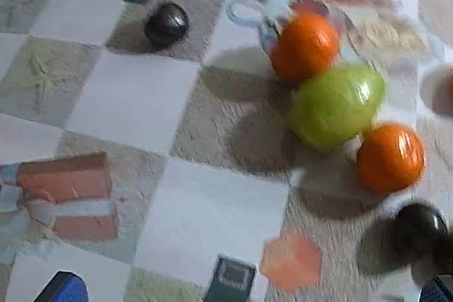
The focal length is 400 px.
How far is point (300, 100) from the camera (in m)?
0.221
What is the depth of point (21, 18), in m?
0.242
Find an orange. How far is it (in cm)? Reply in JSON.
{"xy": [390, 159], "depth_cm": 20.5}
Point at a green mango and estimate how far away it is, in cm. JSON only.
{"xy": [335, 106], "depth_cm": 21.1}
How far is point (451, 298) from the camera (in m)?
0.089
